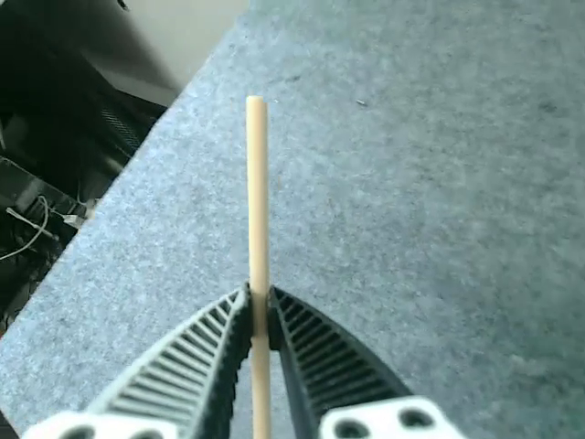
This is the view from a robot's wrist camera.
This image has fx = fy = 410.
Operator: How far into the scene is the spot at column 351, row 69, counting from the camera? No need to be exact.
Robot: 13 inches
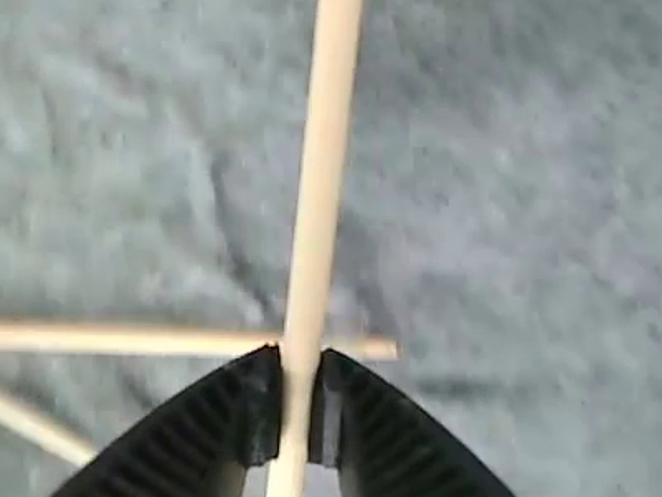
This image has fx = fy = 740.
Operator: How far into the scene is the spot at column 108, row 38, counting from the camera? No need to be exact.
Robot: 6 inches
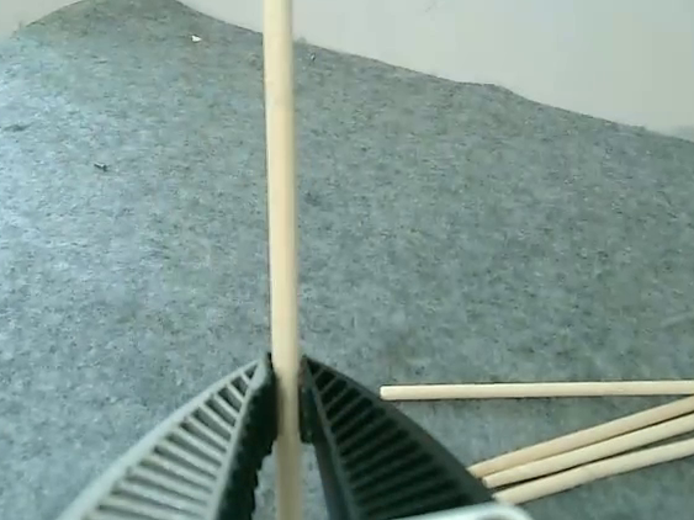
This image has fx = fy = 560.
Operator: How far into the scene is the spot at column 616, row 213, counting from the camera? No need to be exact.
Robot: 11 inches
